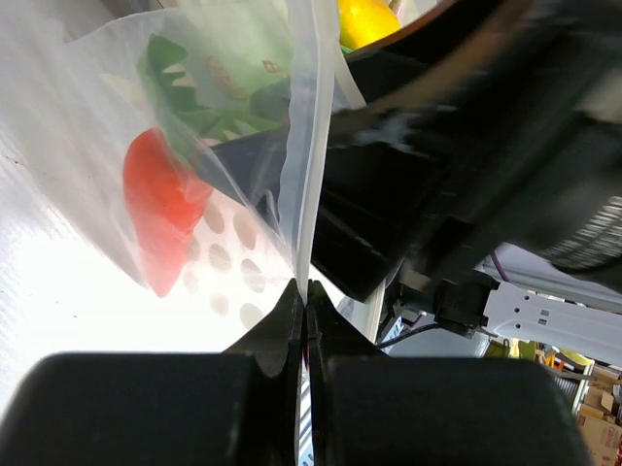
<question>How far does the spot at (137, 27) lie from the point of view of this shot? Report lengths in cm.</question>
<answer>22.5 cm</answer>
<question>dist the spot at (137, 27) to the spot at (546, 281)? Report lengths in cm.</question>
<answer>77.4 cm</answer>
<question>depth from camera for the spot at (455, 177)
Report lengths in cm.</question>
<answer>8.6 cm</answer>
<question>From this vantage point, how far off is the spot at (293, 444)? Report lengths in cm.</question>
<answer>6.9 cm</answer>
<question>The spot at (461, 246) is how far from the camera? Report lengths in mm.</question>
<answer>112 mm</answer>
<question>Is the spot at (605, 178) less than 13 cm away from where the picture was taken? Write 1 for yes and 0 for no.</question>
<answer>1</answer>
